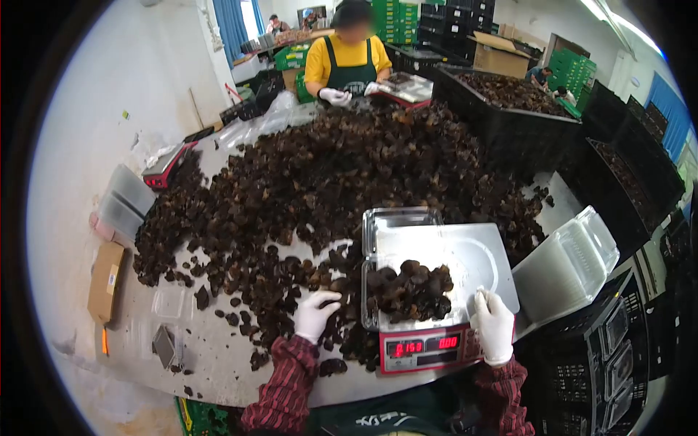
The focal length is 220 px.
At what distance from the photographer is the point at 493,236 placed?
0.468m

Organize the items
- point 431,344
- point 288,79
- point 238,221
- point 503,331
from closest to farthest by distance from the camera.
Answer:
point 503,331 → point 431,344 → point 238,221 → point 288,79

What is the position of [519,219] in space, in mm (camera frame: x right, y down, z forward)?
(466, -30, 575)

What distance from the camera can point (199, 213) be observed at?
638 millimetres

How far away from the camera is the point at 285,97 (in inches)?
85.00

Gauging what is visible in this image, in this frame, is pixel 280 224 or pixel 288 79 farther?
pixel 288 79

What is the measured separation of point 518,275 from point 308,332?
0.489 m

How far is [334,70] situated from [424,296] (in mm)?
1123

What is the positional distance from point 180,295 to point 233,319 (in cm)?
24.2

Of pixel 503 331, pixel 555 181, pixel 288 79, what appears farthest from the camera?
pixel 288 79

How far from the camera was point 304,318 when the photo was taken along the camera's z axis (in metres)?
0.398

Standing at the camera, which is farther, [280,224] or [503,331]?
[280,224]

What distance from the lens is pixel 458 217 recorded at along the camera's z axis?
545mm

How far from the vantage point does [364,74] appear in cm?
98.7

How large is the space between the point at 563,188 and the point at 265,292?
1177mm

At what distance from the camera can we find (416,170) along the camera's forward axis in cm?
54.9

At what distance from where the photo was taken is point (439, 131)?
52.7 centimetres

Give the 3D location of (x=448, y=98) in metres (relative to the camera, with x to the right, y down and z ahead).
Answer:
(0.286, -0.470, 0.663)

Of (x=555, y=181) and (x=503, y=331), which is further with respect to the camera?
(x=555, y=181)

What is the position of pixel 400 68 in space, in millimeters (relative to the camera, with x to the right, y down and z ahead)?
(207, -1065, 1186)

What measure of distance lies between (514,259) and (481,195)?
0.666 ft

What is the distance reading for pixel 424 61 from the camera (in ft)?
3.200

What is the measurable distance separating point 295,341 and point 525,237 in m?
0.646
